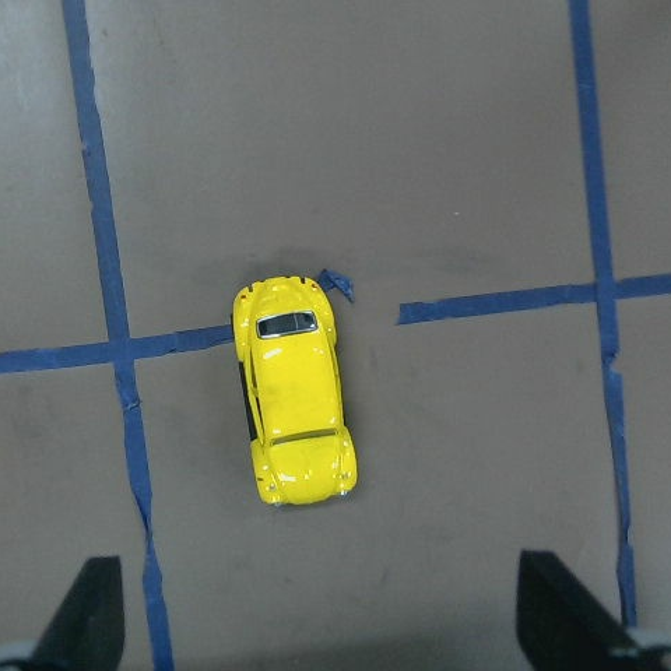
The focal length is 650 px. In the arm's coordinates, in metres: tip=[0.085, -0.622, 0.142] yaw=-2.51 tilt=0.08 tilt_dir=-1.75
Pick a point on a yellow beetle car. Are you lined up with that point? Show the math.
Yellow beetle car: pixel (283, 318)
Where the gripper would land: (280, 455)
Offset right in the picture ≈ 0.002 m
Offset up in the picture ≈ 0.062 m
Picture right, in the arm's axes = (cos(yaw), sin(yaw)) = (cos(-2.51), sin(-2.51)) = (-0.807, -0.590)
Picture up, in the arm's axes = (-sin(yaw), cos(yaw)) = (0.590, -0.807)
Move = offset right · picture right + offset up · picture up = 0.002 · (-0.807, -0.590) + 0.062 · (0.590, -0.807) = (0.035, -0.051) m
New position = tip + move = (0.085, -0.622) + (0.035, -0.051) = (0.120, -0.673) m
Distance to move = √(0.035² + (-0.051)²) = 0.062 m
Lined up (within 0.02 m)? 0.062 ≥ 0.02, so no
